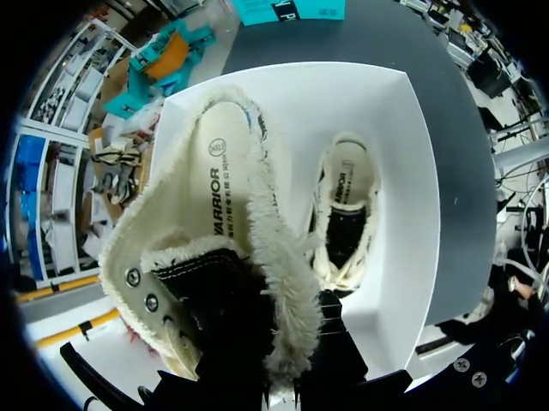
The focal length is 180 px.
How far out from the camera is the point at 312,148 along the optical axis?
0.272 meters

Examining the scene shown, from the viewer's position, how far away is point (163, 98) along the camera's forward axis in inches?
40.45

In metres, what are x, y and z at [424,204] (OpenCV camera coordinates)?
(0.142, -0.008, 0.141)

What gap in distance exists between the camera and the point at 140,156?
1.080 m

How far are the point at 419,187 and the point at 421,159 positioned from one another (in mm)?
30

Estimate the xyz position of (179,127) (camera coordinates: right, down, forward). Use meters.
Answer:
(-0.139, -0.115, 0.196)

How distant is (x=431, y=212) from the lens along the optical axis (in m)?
0.128

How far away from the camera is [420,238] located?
0.148 metres

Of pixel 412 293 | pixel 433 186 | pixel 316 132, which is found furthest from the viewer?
pixel 316 132

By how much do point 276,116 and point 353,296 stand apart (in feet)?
1.034

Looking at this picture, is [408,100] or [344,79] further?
[344,79]

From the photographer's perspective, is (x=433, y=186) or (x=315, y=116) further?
(x=315, y=116)

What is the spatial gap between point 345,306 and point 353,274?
0.386ft

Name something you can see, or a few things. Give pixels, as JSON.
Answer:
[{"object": "shoe", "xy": [227, 215]}]

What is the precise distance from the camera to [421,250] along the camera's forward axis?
5.70 inches

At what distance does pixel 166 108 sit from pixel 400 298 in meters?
0.387

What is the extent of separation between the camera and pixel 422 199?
0.472 ft

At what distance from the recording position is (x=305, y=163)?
10.76 inches
